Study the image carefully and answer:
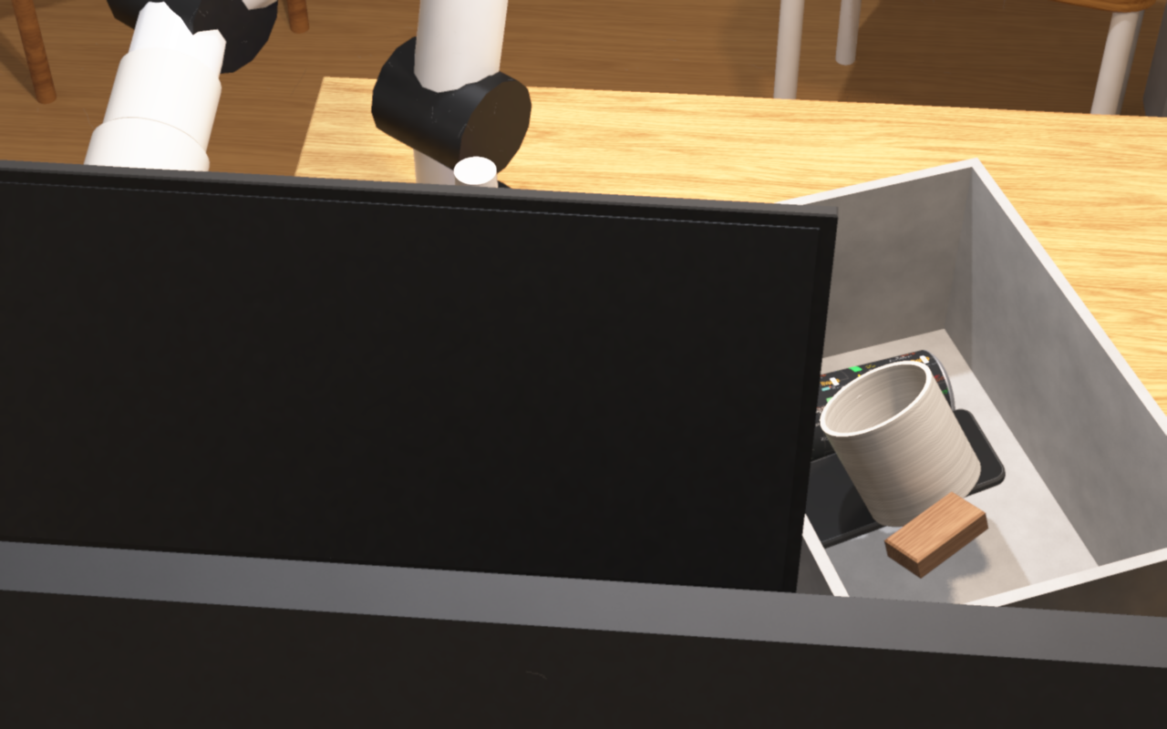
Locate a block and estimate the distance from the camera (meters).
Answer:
[936,535], 1.250 meters

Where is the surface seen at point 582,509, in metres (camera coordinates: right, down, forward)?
(-0.001, 0.086, 1.163)

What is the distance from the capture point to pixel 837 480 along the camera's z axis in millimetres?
1367

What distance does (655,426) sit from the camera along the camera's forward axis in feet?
3.626

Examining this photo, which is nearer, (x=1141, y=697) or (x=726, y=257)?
(x=1141, y=697)

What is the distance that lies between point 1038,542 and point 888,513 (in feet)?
0.576

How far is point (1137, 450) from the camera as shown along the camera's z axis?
1306mm

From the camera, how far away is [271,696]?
0.679m

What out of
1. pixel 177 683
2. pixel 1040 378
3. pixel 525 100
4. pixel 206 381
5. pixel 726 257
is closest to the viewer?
pixel 177 683

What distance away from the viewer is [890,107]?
177.4cm

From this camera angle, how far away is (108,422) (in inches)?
45.16

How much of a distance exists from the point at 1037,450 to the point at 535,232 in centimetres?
58.6

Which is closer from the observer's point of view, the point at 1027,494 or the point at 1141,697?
the point at 1141,697

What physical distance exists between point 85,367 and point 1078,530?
715 millimetres

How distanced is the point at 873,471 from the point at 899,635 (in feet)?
2.145

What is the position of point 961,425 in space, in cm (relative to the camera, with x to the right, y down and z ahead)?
(26.3, 4.2, 137.8)

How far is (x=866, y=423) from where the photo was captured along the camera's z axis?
1.341 m

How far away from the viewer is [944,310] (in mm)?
1555
